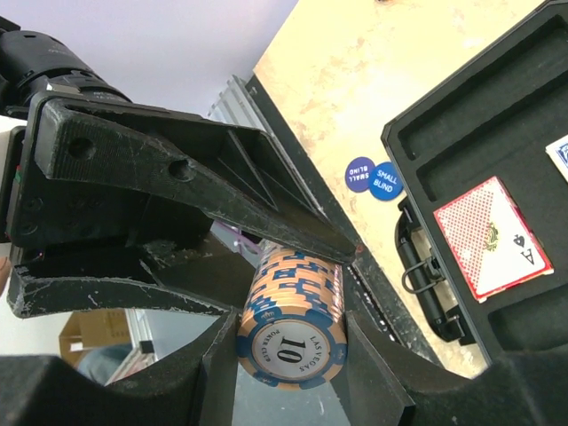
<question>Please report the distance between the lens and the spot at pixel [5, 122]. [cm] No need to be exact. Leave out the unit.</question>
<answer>13</answer>
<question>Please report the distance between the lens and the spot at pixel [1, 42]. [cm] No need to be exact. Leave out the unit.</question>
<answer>20</answer>
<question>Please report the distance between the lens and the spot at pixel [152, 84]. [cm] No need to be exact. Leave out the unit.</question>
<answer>70</answer>
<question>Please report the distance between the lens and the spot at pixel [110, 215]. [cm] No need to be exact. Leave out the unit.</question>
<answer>17</answer>
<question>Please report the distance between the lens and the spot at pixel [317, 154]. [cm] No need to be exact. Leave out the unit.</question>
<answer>57</answer>
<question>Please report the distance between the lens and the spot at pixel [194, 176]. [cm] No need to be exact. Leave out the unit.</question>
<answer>14</answer>
